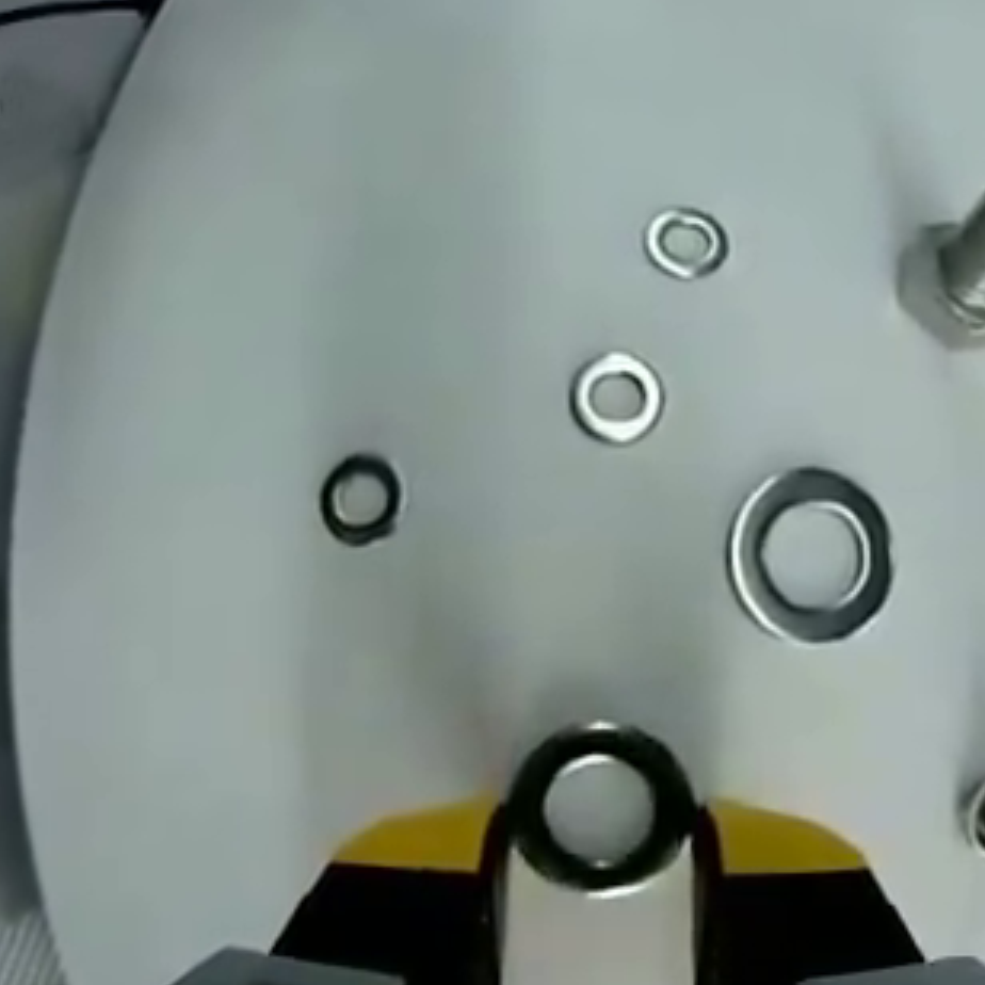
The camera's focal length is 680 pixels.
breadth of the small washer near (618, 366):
2 centimetres.
